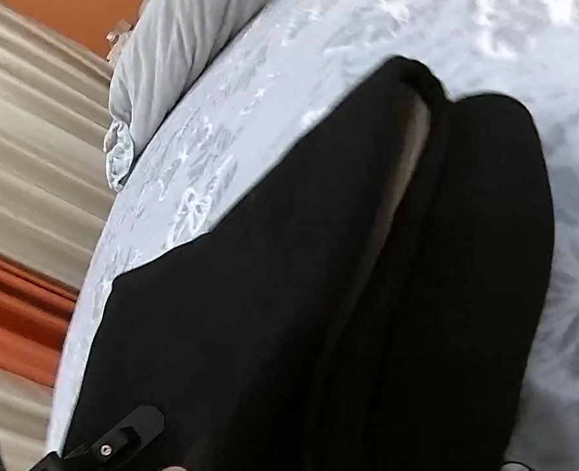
- Tell me if point <93, 265> is beyond 0.62 metres from the camera.
A. Yes
B. No
- A
- Tell which is farther away: point <23, 359> or point <107, 196>.
A. point <23, 359>
B. point <107, 196>
- B
- Distance of point <116, 209> from the lens?
A. 10.477 metres
B. 4.830 metres
C. 1.027 metres
D. 2.227 metres
- C
- Find the distance between point <537, 194> and the camera.
A. 0.057 metres
B. 0.115 metres
C. 0.029 metres
- B
- Which object has the greater depth, point <68, 242> or point <485, 369>?
A. point <485, 369>
B. point <68, 242>
- B
- distance from point <68, 242> to point <107, 196>?
A. 0.167 metres
B. 0.236 metres
C. 0.334 metres
- C
